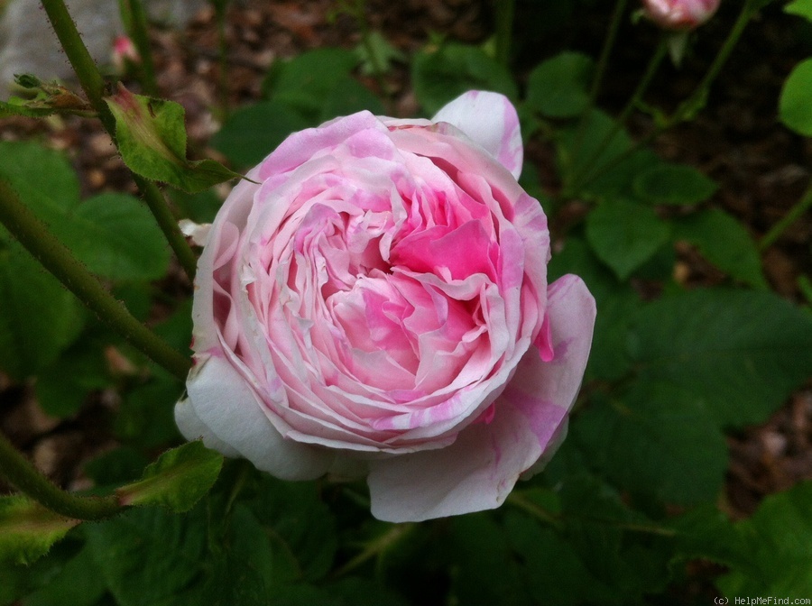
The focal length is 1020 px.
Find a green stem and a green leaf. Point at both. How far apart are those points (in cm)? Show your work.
Green stem: pixel (623, 114), depth: about 26.5 cm
Green leaf: pixel (656, 443), depth: about 25.1 cm
Gap in the image plane: about 8.4 cm
Depth gap = 26.5 - 25.1 = 1.4 cm
Distance = sqrt(gap in the image plane^2 + depth gap^2) = sqrt(8.4^2 + 1.4^2) = 8.5 cm
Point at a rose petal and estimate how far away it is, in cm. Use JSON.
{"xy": [500, 438], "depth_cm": 15.5}
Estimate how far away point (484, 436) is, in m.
0.157
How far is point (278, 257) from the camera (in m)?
0.152
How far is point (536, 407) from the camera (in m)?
0.152
